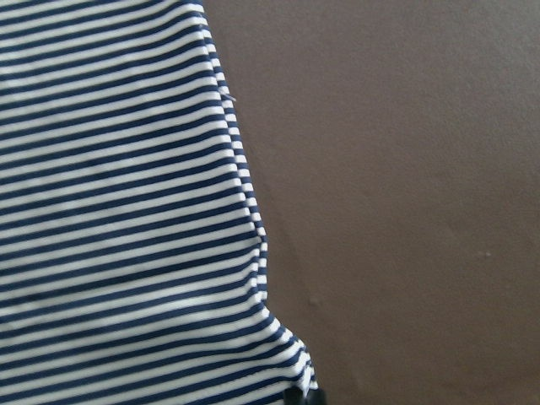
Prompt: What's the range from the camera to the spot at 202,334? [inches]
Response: The camera is 6.0 in from the spot at 202,334.

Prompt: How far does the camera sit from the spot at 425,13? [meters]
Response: Roughly 0.174 m.

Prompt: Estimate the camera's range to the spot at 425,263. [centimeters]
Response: It's about 16.3 cm away.

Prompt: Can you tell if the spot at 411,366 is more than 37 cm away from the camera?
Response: No

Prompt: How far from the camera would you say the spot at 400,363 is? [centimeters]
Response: Roughly 15.9 cm from the viewpoint.

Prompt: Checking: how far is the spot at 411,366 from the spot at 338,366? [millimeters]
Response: Roughly 30 mm.

